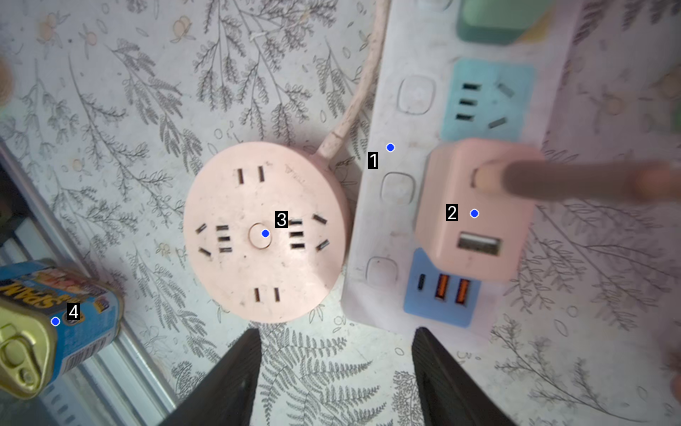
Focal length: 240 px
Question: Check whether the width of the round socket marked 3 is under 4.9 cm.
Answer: No

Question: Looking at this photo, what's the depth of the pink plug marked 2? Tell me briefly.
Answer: Somewhere near 7.1 cm.

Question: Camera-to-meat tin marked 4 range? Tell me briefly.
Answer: Around 15.7 cm.

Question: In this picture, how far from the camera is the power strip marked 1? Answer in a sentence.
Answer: That's 11.8 cm.

